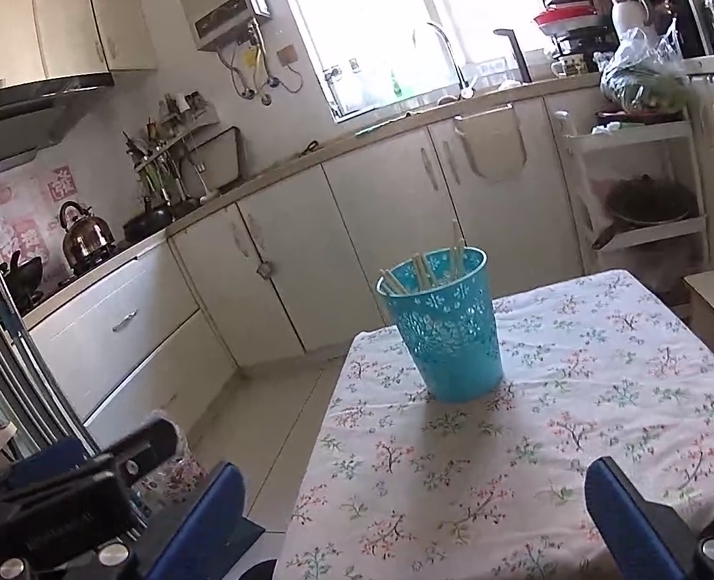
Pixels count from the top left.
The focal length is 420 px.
Prompt: How much is the distance from the surface at [600, 423] to the surface at [695, 74] in cm? Leave out the unit.
Response: 93.6

Prompt: So how far away from us is the surface at [695, 74] in this picture in cm? Leave out the unit.
Response: 67.3

Prompt: Okay, how far behind the surface at [528, 477] does the surface at [304, 33] sit in cm? Leave out the unit.
Response: 133.8

Prompt: How far from the camera would you say the surface at [600, 423] is in cm? Leave out the unit.
Response: 35.4

Prompt: Is the surface at [354, 188] less than 96 cm away from where the picture was taken?
Response: No

Prompt: From the camera's point of view, which is nearer: the surface at [600, 64] or the surface at [422, 319]?
Response: surface at [422, 319]

Prompt: dist the surface at [422, 319] to the surface at [354, 188] in cm? Leave out the unit.
Response: 100.7

